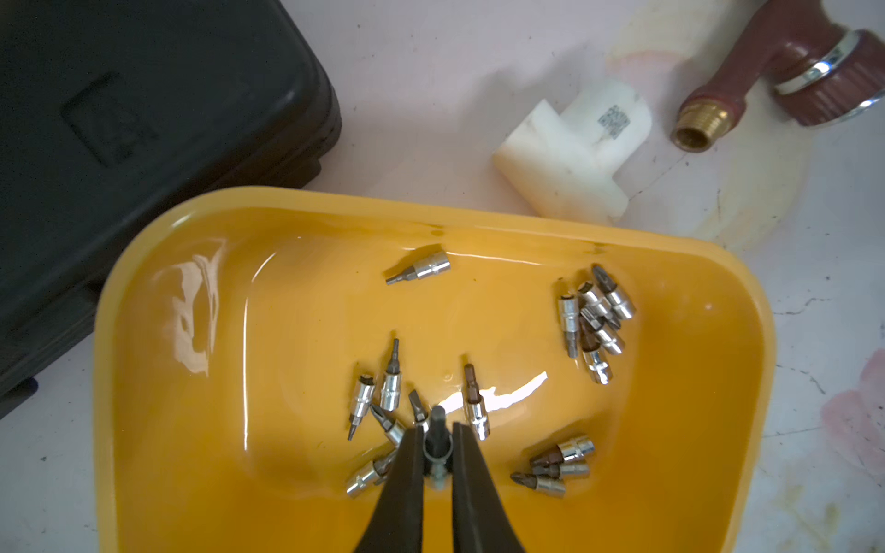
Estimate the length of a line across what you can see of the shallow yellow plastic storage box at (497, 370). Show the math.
Actual span: about 24.0 cm
Opposite edges: (95, 370), (772, 370)
Span in pixels = 772 - 95 = 677 px
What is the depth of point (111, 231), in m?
0.091
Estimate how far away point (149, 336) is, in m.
0.104
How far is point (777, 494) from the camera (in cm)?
22.3
